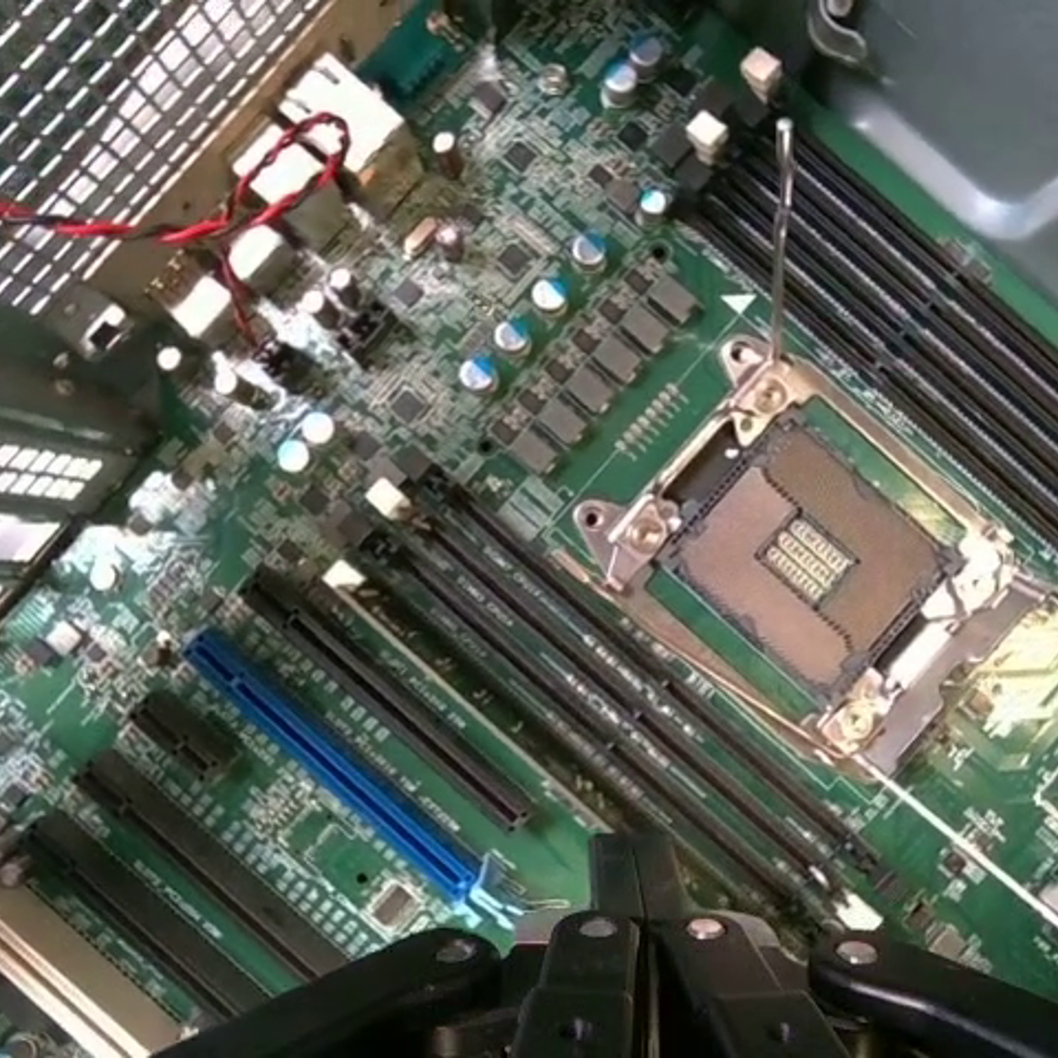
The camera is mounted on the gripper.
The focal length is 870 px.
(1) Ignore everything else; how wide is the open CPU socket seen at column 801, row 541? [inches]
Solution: approx. 2.3 in
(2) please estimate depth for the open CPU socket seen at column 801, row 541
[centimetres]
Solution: approx. 22.1 cm
